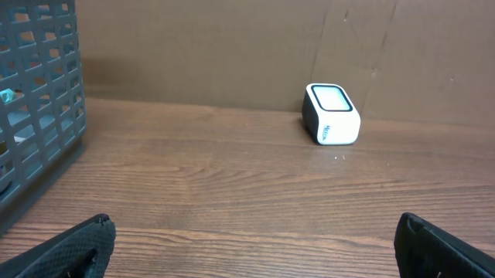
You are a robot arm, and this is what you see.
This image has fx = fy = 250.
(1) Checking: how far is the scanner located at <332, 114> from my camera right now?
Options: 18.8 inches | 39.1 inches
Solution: 18.8 inches
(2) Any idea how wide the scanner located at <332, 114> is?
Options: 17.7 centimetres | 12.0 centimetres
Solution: 12.0 centimetres
